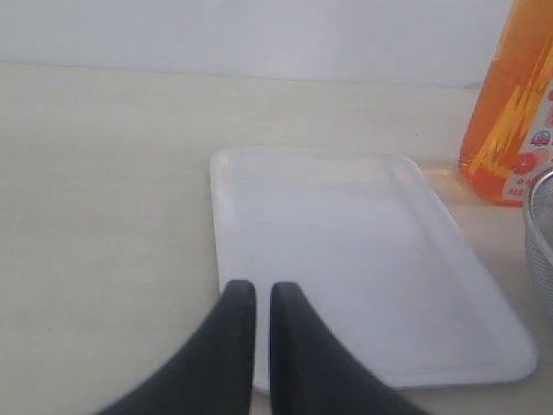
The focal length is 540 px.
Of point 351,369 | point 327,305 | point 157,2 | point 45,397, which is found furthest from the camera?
point 157,2

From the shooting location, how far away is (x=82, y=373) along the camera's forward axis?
0.306 meters

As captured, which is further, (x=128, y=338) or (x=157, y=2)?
(x=157, y=2)

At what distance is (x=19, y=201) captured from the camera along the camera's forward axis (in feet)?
1.398

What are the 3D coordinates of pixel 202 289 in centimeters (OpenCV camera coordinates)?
(-5.0, 5.5, 36.7)

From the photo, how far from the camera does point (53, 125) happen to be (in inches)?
20.69

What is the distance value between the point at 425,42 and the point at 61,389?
563 millimetres

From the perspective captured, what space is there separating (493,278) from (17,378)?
0.321 m

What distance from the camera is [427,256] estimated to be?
1.371ft

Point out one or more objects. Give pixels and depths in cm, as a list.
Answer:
- pale table (55, 232): 40.0 cm
- white tray (361, 254): 41.2 cm

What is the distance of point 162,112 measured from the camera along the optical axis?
0.572 meters

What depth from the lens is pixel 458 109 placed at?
65.3cm

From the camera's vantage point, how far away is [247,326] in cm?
9.6

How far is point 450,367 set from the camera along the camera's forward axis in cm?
33.4

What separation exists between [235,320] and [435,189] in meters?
0.431

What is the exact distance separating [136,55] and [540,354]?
1.702 feet

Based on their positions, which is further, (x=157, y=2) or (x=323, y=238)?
(x=157, y=2)

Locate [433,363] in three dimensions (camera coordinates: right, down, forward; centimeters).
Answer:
(9.6, 9.5, 33.4)
